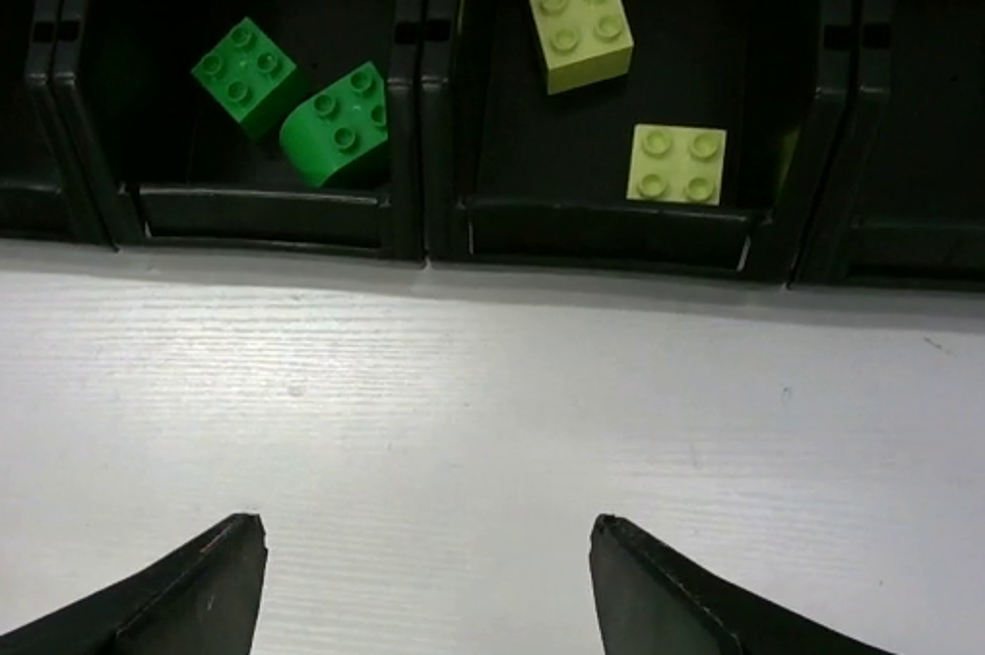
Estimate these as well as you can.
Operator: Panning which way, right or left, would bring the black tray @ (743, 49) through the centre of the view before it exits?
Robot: right
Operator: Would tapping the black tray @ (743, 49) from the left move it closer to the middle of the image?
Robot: no
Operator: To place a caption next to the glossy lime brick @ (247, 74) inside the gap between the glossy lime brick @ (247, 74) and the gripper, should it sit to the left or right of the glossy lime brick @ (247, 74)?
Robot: right
